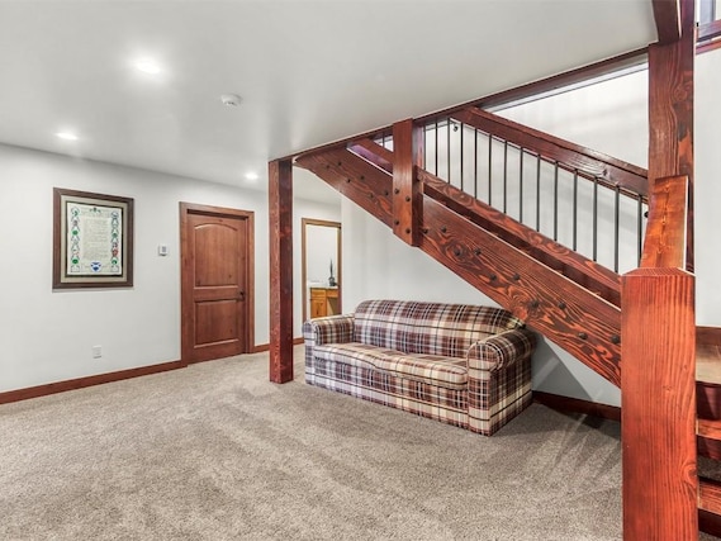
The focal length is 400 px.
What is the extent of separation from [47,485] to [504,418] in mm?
2754

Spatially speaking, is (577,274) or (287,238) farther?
(287,238)

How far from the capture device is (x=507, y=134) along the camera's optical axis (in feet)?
8.93

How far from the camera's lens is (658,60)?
1897 mm

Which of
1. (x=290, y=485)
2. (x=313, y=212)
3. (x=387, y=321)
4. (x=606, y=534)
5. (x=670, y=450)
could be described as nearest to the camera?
(x=670, y=450)

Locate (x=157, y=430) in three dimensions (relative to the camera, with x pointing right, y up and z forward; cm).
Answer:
(-142, -112, 280)

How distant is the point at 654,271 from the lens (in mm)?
1040

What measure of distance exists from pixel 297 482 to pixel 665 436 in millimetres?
1703

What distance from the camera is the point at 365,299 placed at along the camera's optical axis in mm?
4421

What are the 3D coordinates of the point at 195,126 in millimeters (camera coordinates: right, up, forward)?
(-1259, 1105, 3062)

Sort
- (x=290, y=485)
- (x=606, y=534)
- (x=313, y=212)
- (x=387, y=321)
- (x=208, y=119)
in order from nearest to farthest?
(x=606, y=534) → (x=290, y=485) → (x=208, y=119) → (x=387, y=321) → (x=313, y=212)

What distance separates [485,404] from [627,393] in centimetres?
168

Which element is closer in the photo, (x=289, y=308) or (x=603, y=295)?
(x=603, y=295)

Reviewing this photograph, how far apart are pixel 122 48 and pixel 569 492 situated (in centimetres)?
311

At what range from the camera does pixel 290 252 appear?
4020 mm

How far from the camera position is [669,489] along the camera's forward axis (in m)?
1.01

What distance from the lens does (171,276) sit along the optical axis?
4584mm

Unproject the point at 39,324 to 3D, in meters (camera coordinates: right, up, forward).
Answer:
(-2.90, -0.49, 3.63)

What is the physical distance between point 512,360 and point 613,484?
91cm

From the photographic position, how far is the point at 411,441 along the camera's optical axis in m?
2.57

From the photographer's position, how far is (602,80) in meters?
2.80

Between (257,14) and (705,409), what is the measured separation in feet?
7.85

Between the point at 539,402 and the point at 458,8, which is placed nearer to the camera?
the point at 458,8
